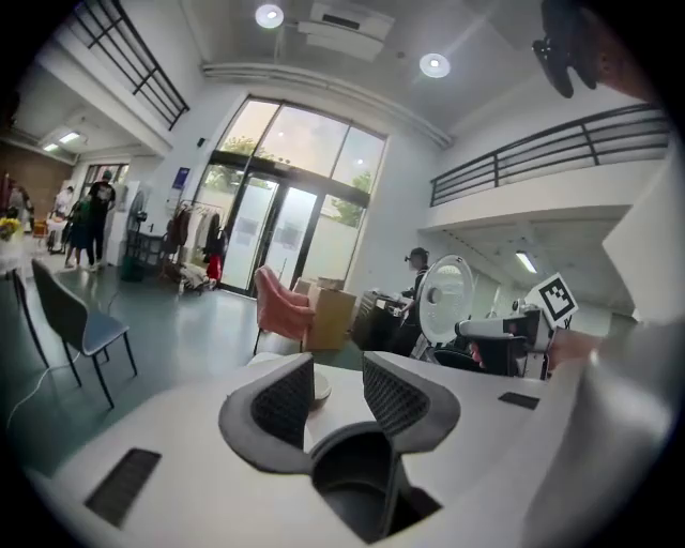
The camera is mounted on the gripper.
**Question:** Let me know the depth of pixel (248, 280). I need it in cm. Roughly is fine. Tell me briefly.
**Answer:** From the viewpoint of this photo, pixel (248, 280) is 289 cm away.

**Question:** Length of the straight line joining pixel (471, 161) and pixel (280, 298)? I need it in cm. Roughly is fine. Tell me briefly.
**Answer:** Taking depth into account, pixel (471, 161) and pixel (280, 298) are 388 cm apart.

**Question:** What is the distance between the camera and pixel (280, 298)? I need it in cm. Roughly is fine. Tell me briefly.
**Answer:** Looking through the camera, pixel (280, 298) is about 147 cm away.

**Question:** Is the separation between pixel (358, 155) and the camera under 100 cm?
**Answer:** No

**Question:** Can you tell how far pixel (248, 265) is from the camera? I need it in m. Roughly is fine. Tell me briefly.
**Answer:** The estimated depth of pixel (248, 265) from the camera is 2.87 m.

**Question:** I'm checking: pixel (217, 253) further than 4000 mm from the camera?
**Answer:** No

